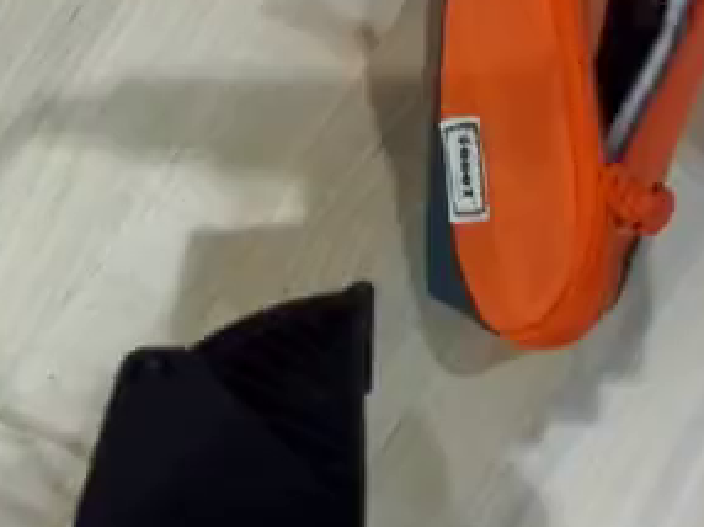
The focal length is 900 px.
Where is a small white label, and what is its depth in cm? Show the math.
Location: (461, 129)
Edge pixels: (460, 118), (470, 221)
Size in the image = sqrt((470 - 460)^2 + (221 - 118)^2) = 103 px
Actual size ≈ 3.8 cm
Depth = focal length * actual size / size in the image = 900 * 3.8 / 103 = 33.2 cm
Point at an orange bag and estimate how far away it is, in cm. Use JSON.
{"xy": [564, 107], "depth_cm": 28.7}
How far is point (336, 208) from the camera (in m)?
0.358
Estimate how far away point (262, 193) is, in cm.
35.4
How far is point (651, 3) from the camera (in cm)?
33.1
